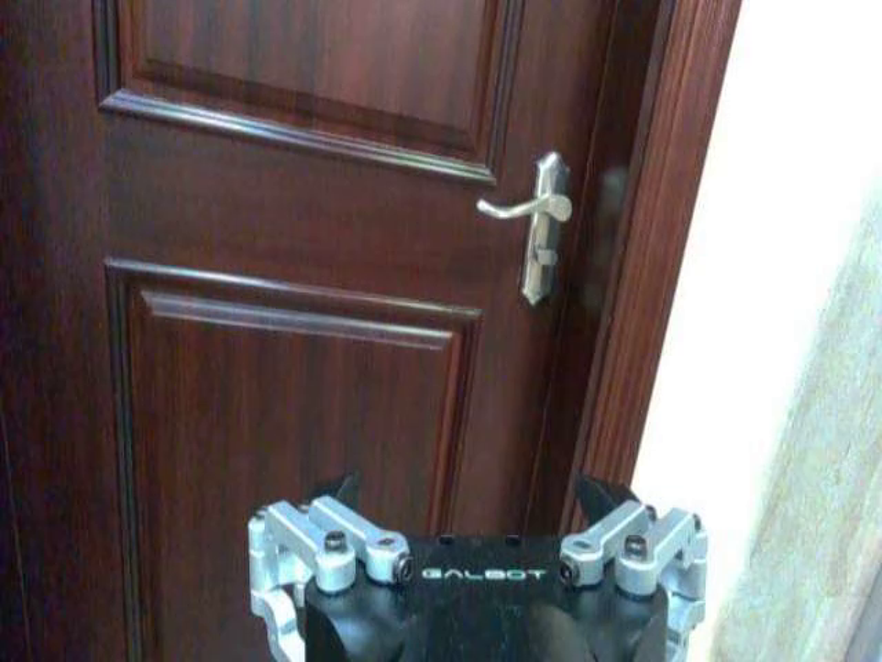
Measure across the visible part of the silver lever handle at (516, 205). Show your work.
True size ≈ 11.8 cm
Edges: (477, 204), (571, 208)
Apparent size = √((571 − 477)² + (208 − 204)²) = 94 px
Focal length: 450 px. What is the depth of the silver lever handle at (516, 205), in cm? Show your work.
Distance from the camera = focal length × true size / apparent size = 450 × 11.8 / 94 = 56.5 cm
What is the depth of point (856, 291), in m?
0.607
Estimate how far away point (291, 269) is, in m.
0.577
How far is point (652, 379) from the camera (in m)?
0.547
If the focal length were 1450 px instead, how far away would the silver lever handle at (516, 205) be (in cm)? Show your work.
Distance from the camera = focal length × true size / apparent size = 1450 × 11.8 / 94 = 182.0 cm
